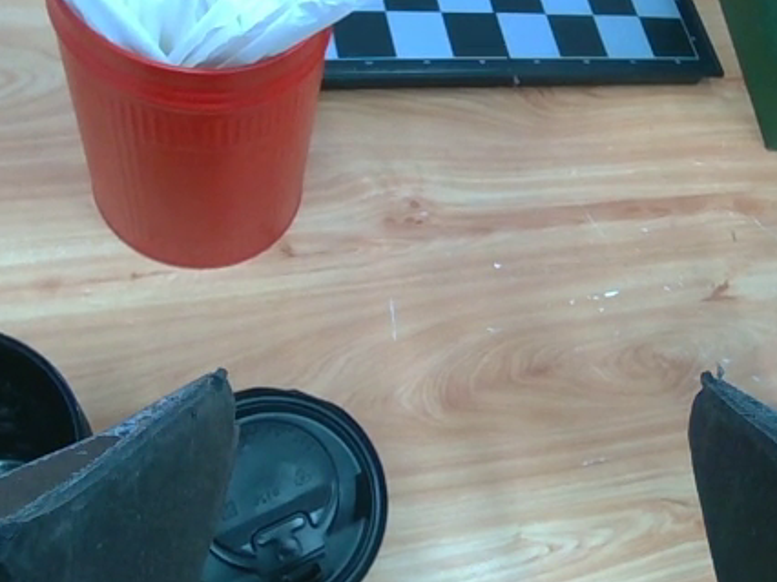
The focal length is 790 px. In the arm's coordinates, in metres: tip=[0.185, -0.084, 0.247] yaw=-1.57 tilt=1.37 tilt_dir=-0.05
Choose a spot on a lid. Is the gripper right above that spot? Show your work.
Lid: at (303, 520)
Going straight down, the gripper lands at: (339, 553)
Error right in the picture ≈ -0.015 m
Error up in the picture ≈ 0.012 m
Picture right, in the arm's axes = (cos(yaw), sin(yaw)) = (cos(-1.57), sin(-1.57)) = (0.001, -1.000)
Picture up, in the arm's axes = (-sin(yaw), cos(yaw)) = (1.000, 0.001)
Move = error right × picture right + error up × picture up = -0.015 × (0.001, -1.000) + 0.012 × (1.000, 0.001) = (0.012, 0.015) m
Target = tip + move = (0.185, -0.084) + (0.012, 0.015) = (0.197, -0.069) m
Distance to move = √(0.012² + 0.015²) = 0.019 m
Lined up (within 0.02 m)? 0.019 < 0.02, so yes
